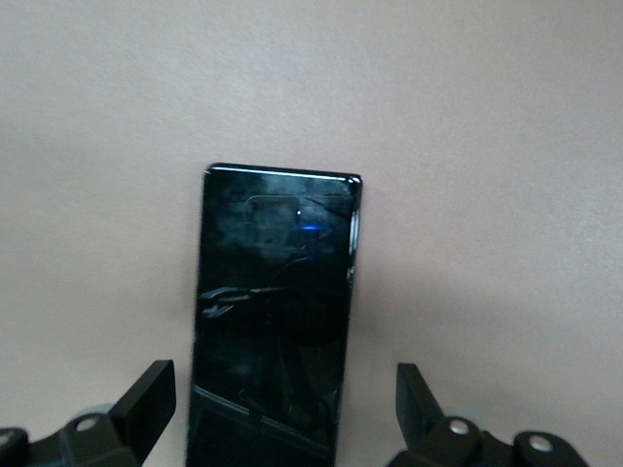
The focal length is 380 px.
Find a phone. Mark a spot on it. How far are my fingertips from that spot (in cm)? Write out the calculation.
Where the fingertips would meet: at (289, 372), depth ≈ 16.4 cm
Phone: at (277, 312), depth ≈ 17.0 cm
Forward = object depth − fingertip depth = 17.0 − 16.4 = 0.6 cm
Right of the fingertips ≈ -0.5 cm
Down from the fingertips ≈ -2.5 cm
Straight-line distance = √(forward² + right² + down²) = √(0.6² + (-0.5)² + (-2.5)²) = 2.6 cm
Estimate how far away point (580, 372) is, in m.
0.187
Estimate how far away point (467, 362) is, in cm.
18.7
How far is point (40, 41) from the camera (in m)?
0.173
